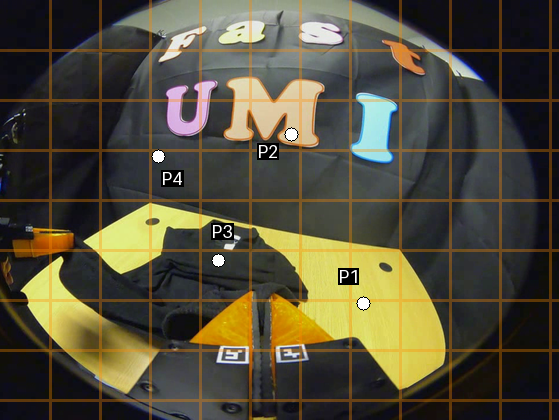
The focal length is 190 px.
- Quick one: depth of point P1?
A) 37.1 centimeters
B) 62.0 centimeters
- A)
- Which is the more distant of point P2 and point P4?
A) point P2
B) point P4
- B)
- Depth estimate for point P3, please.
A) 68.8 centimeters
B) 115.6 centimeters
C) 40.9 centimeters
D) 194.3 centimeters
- C)
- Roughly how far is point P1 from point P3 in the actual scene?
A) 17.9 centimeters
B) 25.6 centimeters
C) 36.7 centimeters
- C)
